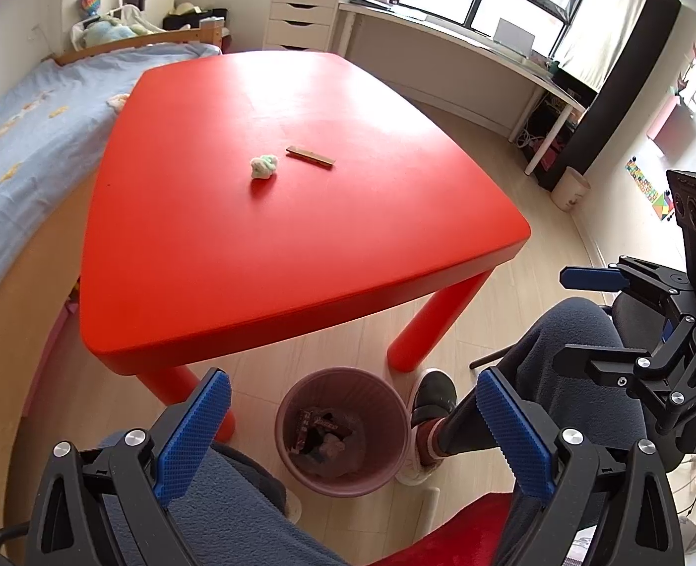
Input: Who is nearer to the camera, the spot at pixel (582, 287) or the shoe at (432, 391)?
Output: the spot at pixel (582, 287)
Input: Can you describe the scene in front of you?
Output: I see a room with a red table that has a crumpled pale wad and a thin brown strip on top. A bin with some trash in it sits on the floor in front of the table, close to a person's legs. There is a bed with a light blue cover on the left, and a white desk by the window at the back.
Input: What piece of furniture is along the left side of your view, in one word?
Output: Bed
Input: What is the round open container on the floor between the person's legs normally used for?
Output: Holding trash
